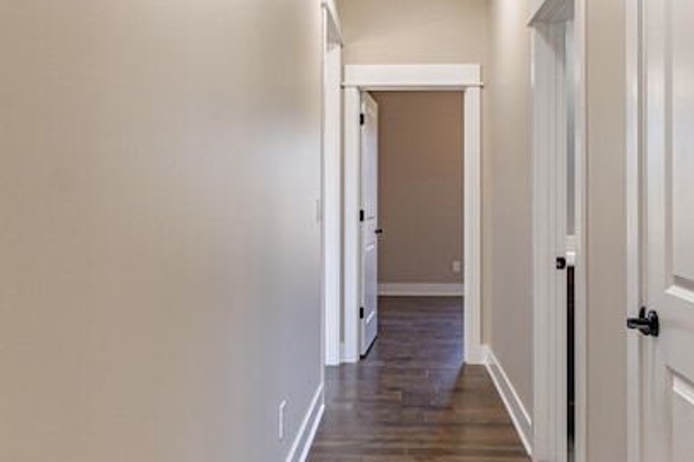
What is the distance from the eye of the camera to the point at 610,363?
1720 millimetres

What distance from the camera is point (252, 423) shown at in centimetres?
190

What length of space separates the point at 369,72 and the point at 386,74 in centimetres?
12

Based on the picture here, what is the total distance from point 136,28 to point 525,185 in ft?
7.29

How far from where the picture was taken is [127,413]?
1.10 meters

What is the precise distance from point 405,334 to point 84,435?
414 cm

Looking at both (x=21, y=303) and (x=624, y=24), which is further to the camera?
(x=624, y=24)

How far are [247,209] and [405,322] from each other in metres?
3.85

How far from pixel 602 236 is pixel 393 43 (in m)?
2.70

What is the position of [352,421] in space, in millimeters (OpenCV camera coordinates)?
(36, 958, 3129)

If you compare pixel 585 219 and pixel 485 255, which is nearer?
pixel 585 219

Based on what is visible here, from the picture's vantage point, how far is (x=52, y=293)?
2.83ft

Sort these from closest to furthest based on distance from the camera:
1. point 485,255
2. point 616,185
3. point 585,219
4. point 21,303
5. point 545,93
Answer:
point 21,303 < point 616,185 < point 585,219 < point 545,93 < point 485,255

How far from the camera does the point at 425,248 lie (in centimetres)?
685

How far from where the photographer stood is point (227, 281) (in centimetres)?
161

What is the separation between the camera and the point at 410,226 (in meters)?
6.87

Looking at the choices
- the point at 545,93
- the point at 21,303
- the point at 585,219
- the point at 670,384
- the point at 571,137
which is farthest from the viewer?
the point at 571,137

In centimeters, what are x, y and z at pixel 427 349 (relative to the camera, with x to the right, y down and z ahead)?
(61, 87, 448)

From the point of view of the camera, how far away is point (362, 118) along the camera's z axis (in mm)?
4207

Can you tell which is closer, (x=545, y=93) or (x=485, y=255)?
(x=545, y=93)

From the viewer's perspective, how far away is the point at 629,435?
5.08 ft

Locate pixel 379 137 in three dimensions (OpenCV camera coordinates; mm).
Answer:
(383, -1077, 6820)

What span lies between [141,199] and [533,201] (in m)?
1.99
